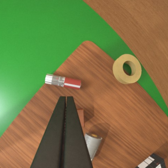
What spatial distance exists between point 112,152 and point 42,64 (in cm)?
24.0

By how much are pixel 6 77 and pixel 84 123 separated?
184mm

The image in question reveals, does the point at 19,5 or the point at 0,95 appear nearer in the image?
the point at 0,95

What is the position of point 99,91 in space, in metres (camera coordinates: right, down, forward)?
(0.032, 0.016, 0.237)

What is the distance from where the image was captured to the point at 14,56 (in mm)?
223

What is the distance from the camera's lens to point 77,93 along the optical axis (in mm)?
230

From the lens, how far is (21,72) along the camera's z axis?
0.221 metres

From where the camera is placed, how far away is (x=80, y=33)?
0.818 feet

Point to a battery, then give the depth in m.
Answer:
(93, 144), 0.190 m

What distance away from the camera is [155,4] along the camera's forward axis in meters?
1.445

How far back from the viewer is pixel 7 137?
198mm

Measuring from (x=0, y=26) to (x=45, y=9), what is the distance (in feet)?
0.407

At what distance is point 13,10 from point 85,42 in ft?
0.701

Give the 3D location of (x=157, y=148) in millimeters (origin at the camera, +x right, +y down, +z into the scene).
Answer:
(198, 165, 242)

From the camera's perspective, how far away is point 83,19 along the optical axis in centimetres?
25.6

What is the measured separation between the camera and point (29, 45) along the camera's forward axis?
23.0 centimetres
